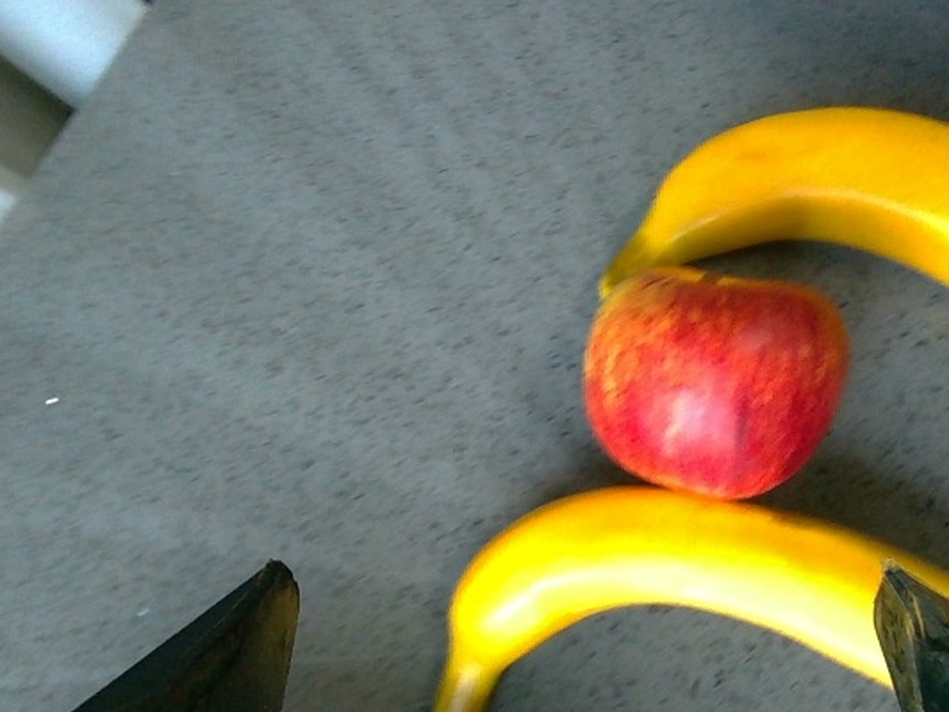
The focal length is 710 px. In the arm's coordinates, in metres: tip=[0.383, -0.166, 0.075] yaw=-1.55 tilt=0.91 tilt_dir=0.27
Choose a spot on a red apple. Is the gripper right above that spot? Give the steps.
Red apple: pixel (716, 373)
Spot straight below the gripper: (670, 651)
Offset right in the image ≈ 0.022 m
Offset up in the image ≈ 0.064 m
Image right, in the arm's axes = (cos(yaw), sin(yaw)) = (cos(-1.55), sin(-1.55)) = (0.021, -1.000)
Image up, in the arm's axes = (-sin(yaw), cos(yaw)) = (1.000, 0.021)
Move = offset right × image right + offset up × image up = 0.022 × (0.021, -1.000) + 0.064 × (1.000, 0.021) = (0.064, -0.021) m
New position = tip + move = (0.383, -0.166) + (0.064, -0.021) = (0.447, -0.187) m
Distance to move = √(0.064² + (-0.021)²) = 0.067 m
Lined up (within 0.02 m)? 0.067 ≥ 0.02, so no
